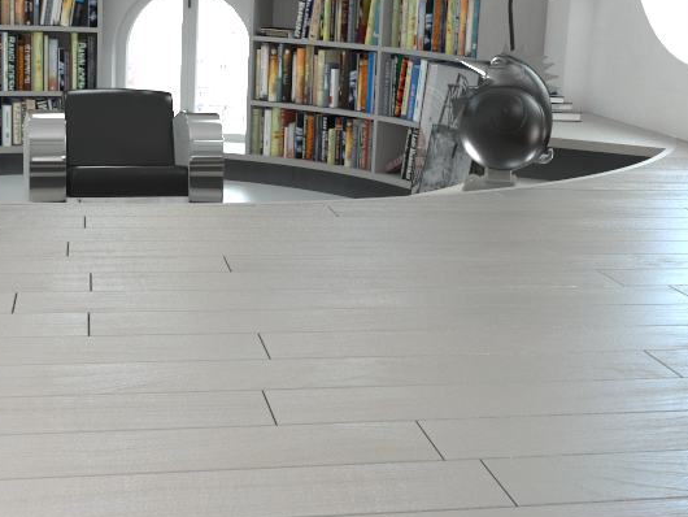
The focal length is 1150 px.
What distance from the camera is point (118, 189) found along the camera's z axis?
486cm

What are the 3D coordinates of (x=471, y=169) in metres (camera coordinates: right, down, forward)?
(0.62, -0.43, 5.58)

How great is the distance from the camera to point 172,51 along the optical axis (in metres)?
30.6

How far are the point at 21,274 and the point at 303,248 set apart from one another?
615 millimetres

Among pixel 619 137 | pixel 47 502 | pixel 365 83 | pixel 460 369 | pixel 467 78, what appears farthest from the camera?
pixel 365 83

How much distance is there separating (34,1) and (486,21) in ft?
9.37

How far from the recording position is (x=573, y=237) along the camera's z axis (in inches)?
109

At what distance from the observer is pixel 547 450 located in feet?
4.92

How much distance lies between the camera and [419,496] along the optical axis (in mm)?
1347

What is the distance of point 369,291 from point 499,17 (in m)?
3.73

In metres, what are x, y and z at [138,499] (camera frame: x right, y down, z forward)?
(-0.23, 0.27, 1.30)

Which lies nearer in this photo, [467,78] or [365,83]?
[467,78]

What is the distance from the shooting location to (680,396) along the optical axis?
172 cm

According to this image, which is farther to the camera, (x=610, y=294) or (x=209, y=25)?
(x=209, y=25)

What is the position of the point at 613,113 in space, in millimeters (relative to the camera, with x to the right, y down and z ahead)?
(1242, -669, 5288)

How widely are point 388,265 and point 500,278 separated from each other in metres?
0.23

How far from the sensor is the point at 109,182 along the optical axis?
4846 mm

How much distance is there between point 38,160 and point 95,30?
2427mm

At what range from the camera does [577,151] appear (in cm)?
452

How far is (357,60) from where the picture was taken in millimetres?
6638

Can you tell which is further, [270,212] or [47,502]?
[270,212]

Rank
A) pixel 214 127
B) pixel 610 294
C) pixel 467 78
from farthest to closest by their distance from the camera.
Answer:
pixel 467 78 → pixel 214 127 → pixel 610 294

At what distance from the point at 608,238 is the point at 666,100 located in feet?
7.38
